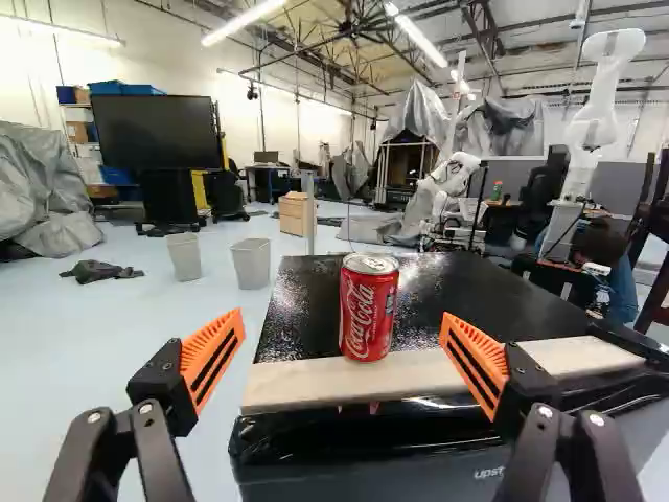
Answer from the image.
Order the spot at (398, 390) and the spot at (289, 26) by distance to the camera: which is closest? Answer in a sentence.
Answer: Of the spot at (398, 390) and the spot at (289, 26), the one in front from the camera's view is the spot at (398, 390).
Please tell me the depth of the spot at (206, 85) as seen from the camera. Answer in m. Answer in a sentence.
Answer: The camera sees the spot at (206, 85) at a depth of 5.58 m.
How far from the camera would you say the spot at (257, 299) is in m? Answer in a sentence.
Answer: The camera sees the spot at (257, 299) at a depth of 1.98 m.
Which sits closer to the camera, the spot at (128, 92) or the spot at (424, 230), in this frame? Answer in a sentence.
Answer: In the depth comparison of the spot at (128, 92) and the spot at (424, 230), the closer one is the spot at (424, 230).
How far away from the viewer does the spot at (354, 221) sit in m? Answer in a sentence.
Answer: The spot at (354, 221) lies at roughly 4.80 m from the camera.
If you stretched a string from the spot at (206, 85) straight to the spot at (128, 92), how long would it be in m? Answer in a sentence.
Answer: In the real scene, the spot at (206, 85) and the spot at (128, 92) are separated by 2.57 m, point to point.
